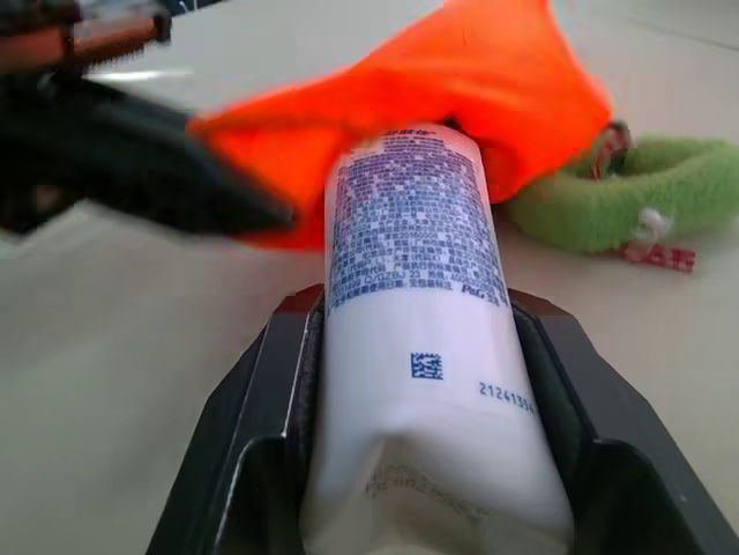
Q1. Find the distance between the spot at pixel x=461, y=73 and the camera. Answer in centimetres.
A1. 11.6 cm

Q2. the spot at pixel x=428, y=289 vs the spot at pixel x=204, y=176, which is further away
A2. the spot at pixel x=204, y=176

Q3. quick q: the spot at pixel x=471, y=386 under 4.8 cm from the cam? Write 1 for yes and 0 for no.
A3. 0

